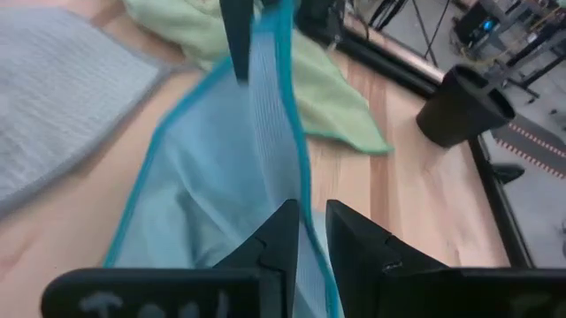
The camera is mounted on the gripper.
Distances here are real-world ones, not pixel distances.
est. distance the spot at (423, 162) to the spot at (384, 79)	19.4cm
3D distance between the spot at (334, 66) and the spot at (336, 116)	12.0cm
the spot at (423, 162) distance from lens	43.2cm
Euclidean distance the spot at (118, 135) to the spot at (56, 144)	4.7cm
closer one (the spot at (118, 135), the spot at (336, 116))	the spot at (118, 135)
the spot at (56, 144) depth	21.2cm
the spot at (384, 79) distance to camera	54.2cm
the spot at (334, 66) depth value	47.2cm
